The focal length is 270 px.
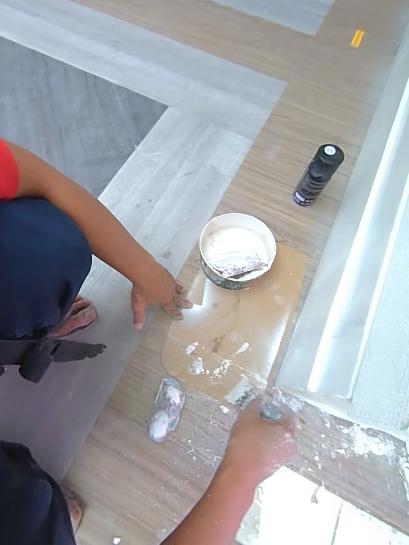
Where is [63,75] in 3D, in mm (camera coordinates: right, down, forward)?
(-456, -639, 871)

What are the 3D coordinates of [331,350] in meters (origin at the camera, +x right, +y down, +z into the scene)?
(0.201, 0.124, 0.427)

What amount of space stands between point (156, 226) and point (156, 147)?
0.269m

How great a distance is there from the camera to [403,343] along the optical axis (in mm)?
280

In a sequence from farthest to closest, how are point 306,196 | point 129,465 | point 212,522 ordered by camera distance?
point 306,196
point 129,465
point 212,522

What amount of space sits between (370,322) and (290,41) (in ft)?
3.633

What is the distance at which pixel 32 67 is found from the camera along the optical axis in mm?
895

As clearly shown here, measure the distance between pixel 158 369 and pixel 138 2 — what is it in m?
1.304

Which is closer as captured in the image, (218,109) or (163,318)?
(163,318)

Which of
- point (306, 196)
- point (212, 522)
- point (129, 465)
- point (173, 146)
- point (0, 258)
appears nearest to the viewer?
point (0, 258)

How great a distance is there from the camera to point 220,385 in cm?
58.5

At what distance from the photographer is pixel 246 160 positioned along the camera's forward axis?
798 mm

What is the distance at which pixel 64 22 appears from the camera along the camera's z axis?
3.206ft

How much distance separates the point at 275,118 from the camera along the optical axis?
866 mm

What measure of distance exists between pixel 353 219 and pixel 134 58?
0.899 metres

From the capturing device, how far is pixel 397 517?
510 mm

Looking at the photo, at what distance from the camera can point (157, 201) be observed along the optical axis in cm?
74.6

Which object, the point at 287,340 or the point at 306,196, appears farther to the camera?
the point at 306,196

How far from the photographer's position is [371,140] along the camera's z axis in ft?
2.655

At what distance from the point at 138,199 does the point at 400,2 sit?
1.323 meters

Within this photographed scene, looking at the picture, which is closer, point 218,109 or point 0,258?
point 0,258

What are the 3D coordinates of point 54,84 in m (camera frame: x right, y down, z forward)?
(-0.484, -0.607, 0.868)

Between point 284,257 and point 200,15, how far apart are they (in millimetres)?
1008
